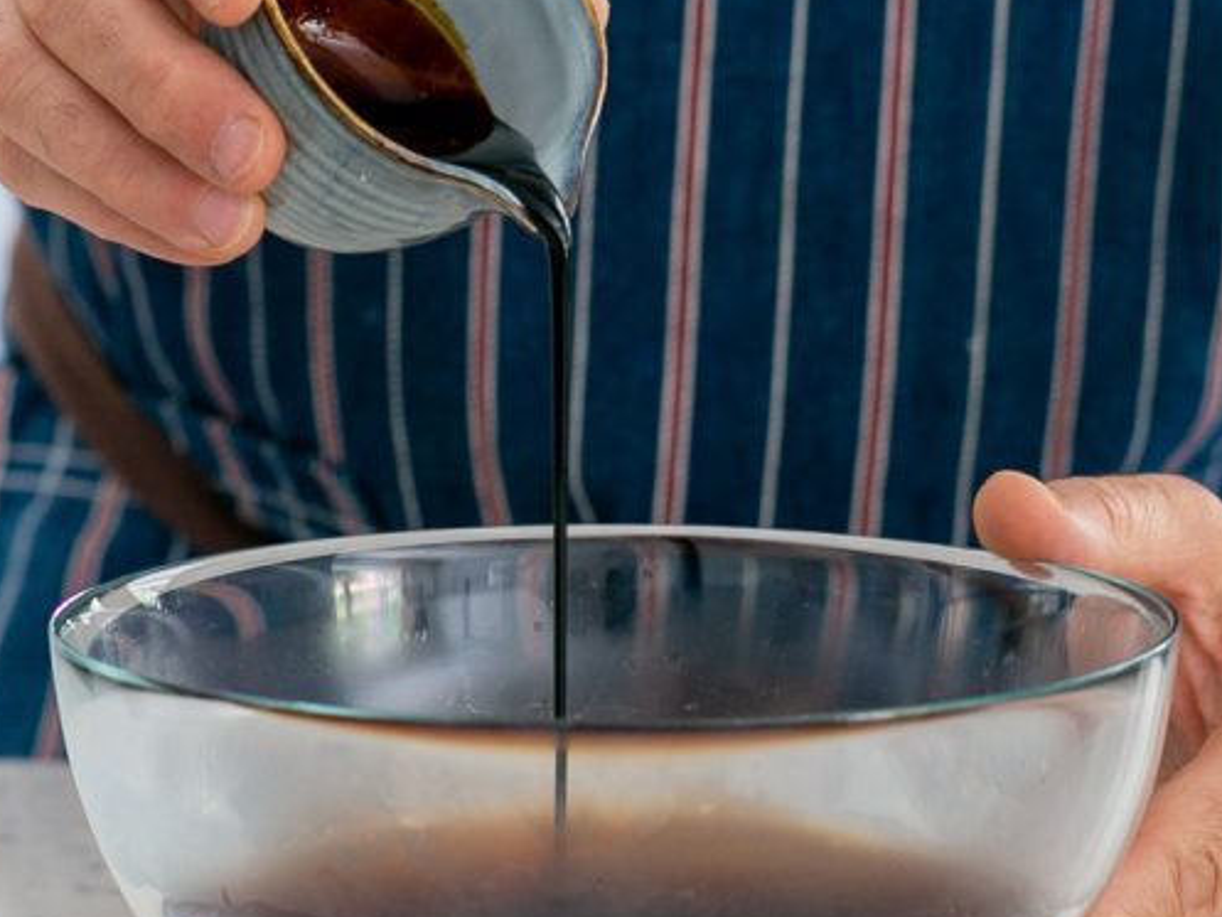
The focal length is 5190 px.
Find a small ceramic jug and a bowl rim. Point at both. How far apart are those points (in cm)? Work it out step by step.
Small ceramic jug: pixel (480, 6), depth: about 110.8 cm
Bowl rim: pixel (593, 534), depth: about 110.3 cm
Gap in the image plane: about 11.5 cm
Depth gap = 110.8 - 110.3 = 0.5 cm
Straight-line distance = sqrt(gap in the image plane^2 + depth gap^2) = sqrt(11.5^2 + 0.5^2) = 11.5 cm
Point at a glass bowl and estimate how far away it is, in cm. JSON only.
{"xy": [618, 859], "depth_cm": 96.5}
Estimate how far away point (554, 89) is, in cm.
111.4
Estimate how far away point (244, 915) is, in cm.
98.8
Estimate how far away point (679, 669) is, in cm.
110.0
